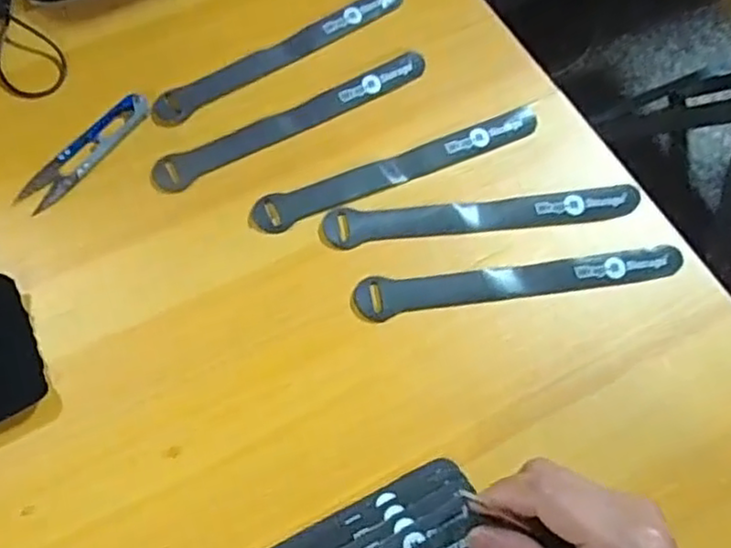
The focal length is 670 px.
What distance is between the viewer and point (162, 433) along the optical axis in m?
0.352

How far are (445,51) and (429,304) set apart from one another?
0.188 meters

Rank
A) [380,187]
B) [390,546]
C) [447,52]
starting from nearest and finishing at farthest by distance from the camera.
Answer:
[390,546] < [380,187] < [447,52]

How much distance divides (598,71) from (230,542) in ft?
3.730

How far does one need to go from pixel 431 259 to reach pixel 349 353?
0.076 metres

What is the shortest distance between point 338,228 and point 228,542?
0.190 metres

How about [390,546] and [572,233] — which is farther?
[572,233]

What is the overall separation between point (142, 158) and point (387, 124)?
16.1cm

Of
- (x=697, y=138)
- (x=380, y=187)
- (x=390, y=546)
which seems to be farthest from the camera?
(x=697, y=138)

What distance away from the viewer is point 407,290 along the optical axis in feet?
1.327

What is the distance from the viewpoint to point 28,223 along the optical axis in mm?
388

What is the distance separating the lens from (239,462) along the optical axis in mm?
352

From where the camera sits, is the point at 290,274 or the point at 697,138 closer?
the point at 290,274

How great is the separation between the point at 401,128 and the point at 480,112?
5.6cm

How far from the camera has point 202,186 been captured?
0.414m

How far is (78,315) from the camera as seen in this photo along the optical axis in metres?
0.366

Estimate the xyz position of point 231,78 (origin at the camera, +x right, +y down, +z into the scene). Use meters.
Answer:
(-0.091, -0.132, 0.448)

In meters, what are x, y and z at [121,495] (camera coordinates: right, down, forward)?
(-0.128, 0.116, 0.338)

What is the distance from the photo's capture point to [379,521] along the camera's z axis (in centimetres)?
34.8

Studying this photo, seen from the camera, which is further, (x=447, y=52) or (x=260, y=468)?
(x=447, y=52)

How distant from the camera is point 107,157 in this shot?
16.25 inches

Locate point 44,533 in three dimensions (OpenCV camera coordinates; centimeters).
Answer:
(-16.3, 13.2, 32.3)

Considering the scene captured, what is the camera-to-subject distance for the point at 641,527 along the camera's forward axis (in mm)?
297
